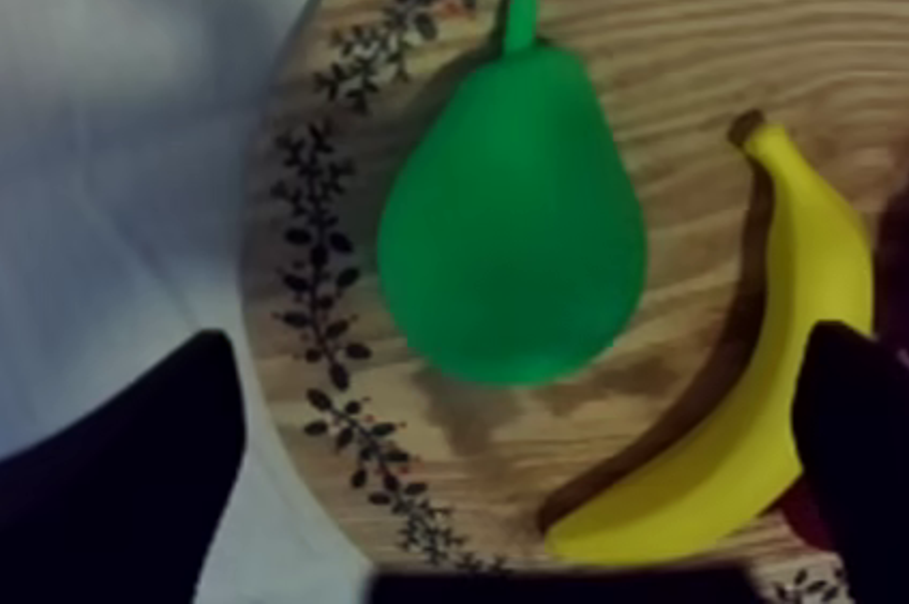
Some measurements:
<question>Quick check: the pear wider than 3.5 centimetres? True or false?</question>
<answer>true</answer>
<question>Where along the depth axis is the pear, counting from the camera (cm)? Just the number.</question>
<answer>19.8</answer>
